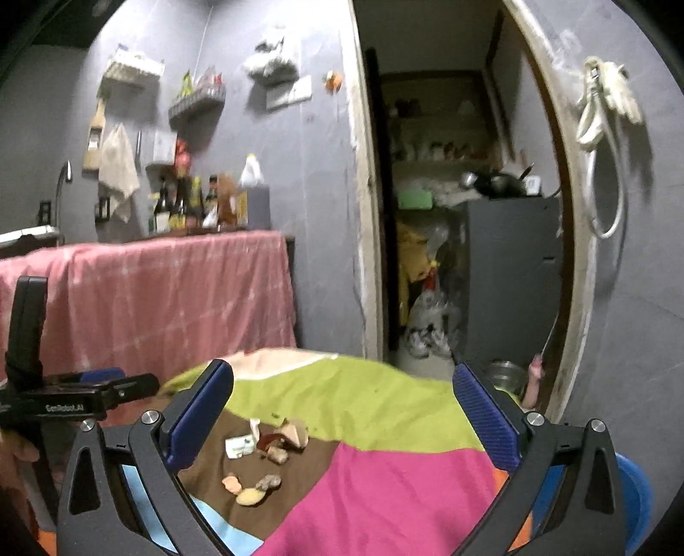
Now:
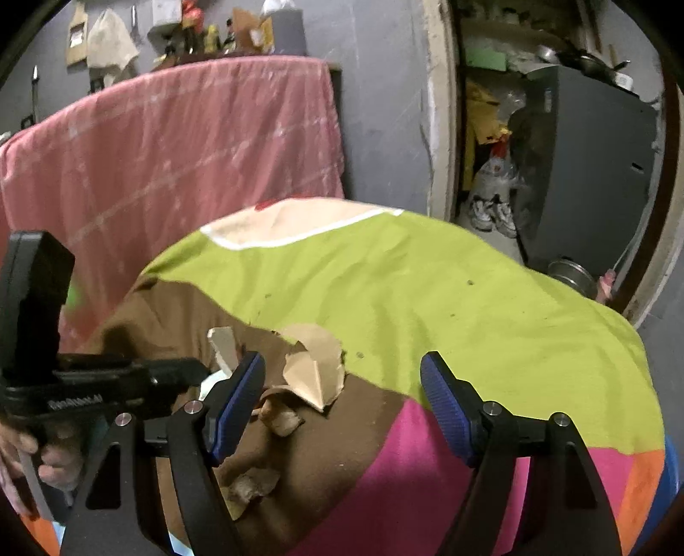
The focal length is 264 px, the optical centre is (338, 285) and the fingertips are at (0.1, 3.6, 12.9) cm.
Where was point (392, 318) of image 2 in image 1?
[330, 411]
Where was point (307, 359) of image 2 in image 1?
[290, 425]
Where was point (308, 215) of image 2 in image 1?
[278, 359]
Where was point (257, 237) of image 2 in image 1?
[247, 372]
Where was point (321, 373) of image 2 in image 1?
[297, 432]
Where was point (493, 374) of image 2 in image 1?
[388, 430]
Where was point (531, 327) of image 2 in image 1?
[412, 406]
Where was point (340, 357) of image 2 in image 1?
[305, 429]
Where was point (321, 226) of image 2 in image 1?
[286, 367]
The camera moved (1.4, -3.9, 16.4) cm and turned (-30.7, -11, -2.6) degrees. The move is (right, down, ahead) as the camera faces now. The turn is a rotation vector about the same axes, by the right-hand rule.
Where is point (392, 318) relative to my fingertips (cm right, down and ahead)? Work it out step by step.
Match in image 1: (330, 411)
Lens distortion: too large to triangulate
Estimated depth ≈ 17.4 cm
Right of the camera = (x − centre x) × depth / focal length = (392 − 338) × 17.4 / 264 = 3.6 cm
Down from the camera = (y − centre y) × depth / focal length = (318 − 285) × 17.4 / 264 = 2.2 cm
From the fingertips = (right, down, depth) − fingertips = (3.6, 2.2, 17.4) − (0.1, 3.6, 12.9) = (3.5, -1.4, 4.5) cm
Between the fingers? no
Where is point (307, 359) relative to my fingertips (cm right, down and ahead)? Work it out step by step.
Match in image 1: (290, 425)
Lens distortion: too large to triangulate
Estimated depth ≈ 13.2 cm
Right of the camera = (x − centre x) × depth / focal length = (307 − 338) × 13.2 / 264 = -1.6 cm
Down from the camera = (y − centre y) × depth / focal length = (359 − 285) × 13.2 / 264 = 3.7 cm
From the fingertips = (right, down, depth) − fingertips = (-1.6, 3.7, 13.2) − (0.1, 3.6, 12.9) = (-1.7, 0.1, 0.3) cm
Between the fingers? yes
